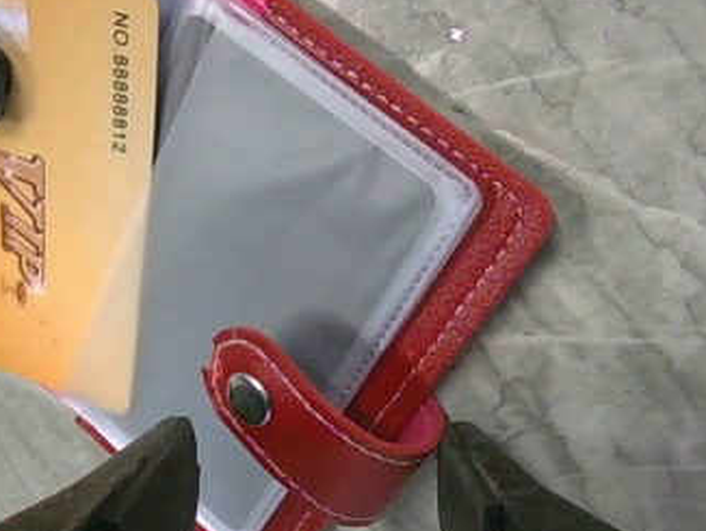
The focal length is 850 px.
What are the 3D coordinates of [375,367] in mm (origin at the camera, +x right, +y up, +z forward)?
(4, -17, 143)

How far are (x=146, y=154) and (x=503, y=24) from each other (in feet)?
0.213

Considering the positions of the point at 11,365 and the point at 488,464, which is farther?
the point at 11,365

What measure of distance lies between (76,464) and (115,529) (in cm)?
10.9

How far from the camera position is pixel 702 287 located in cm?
12.6

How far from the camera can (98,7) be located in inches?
5.67

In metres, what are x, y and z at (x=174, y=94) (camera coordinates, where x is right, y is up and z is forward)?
(-0.030, 0.029, 0.148)

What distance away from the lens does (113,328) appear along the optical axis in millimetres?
166

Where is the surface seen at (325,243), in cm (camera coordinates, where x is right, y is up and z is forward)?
(-0.5, 0.3, 14.2)

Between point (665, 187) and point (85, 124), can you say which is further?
point (85, 124)

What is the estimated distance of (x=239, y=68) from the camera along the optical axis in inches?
5.58

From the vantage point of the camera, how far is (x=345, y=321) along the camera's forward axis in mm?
144

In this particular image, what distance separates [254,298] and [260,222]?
0.045 feet

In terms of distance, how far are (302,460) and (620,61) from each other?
3.08 inches

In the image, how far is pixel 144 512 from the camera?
109 mm

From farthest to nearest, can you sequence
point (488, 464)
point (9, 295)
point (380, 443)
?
point (9, 295), point (380, 443), point (488, 464)

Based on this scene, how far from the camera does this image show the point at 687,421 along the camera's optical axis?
0.131 metres

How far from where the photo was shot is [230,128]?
0.144m

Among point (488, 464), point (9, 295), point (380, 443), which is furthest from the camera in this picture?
point (9, 295)

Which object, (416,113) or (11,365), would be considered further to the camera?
(11,365)

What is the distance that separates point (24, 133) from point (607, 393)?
11.2 cm

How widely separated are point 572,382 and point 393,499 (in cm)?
3.7

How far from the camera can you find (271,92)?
0.460 ft
